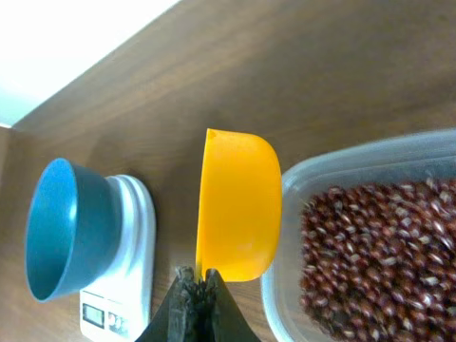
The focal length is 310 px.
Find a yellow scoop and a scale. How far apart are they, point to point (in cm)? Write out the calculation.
Yellow scoop: at (240, 188), depth ≈ 10.9 cm
Scale: at (116, 297), depth ≈ 38.2 cm
Difference in the image plane ≈ 19.4 cm
Depth difference = 38.2 - 10.9 = 27.3 cm
Total distance = sqrt(difference in the image plane^2 + depth difference^2) = sqrt(19.4^2 + 27.3^2) = 33.5 cm
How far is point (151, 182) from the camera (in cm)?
41.3
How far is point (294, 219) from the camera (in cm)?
19.5
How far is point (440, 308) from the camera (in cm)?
15.3
